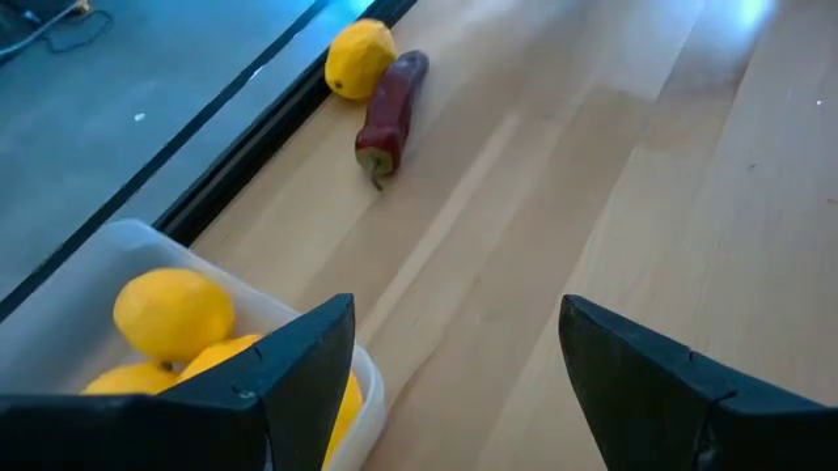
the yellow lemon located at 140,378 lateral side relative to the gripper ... left
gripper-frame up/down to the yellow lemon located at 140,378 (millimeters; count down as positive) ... 84
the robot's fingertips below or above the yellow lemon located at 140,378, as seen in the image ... above
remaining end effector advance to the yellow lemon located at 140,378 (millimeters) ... 79
